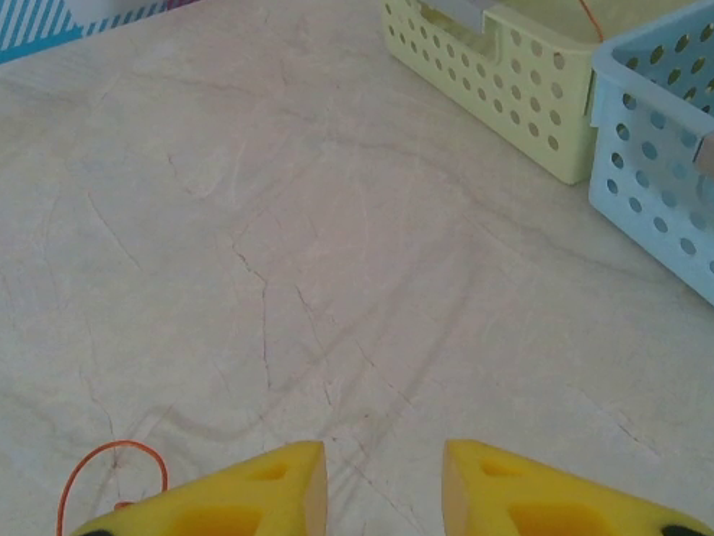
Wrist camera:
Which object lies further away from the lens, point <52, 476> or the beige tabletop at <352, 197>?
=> The beige tabletop at <352, 197> sits farther back.
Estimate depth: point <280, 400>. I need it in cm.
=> It's roughly 23.8 cm from the lens.
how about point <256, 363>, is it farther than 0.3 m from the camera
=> nope
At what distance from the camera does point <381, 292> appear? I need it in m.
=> Somewhere near 0.267 m.
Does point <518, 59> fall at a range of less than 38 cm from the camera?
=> yep
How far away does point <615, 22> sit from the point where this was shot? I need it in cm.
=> Roughly 38.8 cm from the viewpoint.
